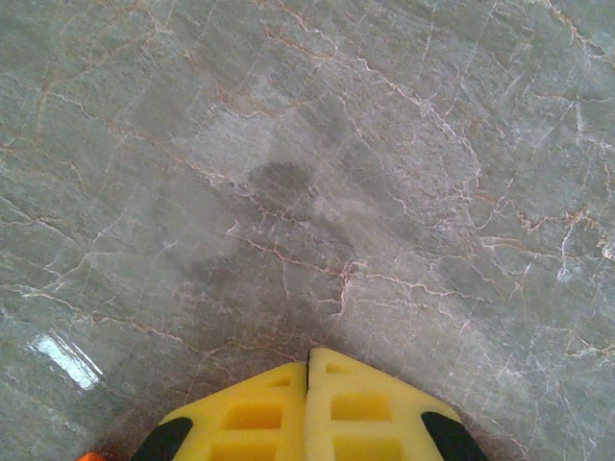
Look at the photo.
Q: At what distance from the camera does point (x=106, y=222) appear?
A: Estimated at 12.6 centimetres.
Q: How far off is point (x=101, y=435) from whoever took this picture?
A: Depth: 13.2 centimetres.
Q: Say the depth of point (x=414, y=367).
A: Approximately 14.0 centimetres.
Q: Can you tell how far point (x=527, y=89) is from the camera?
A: 13.4 centimetres, roughly.
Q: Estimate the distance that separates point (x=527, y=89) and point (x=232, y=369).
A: ~14.5 centimetres
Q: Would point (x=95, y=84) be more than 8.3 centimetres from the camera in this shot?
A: yes
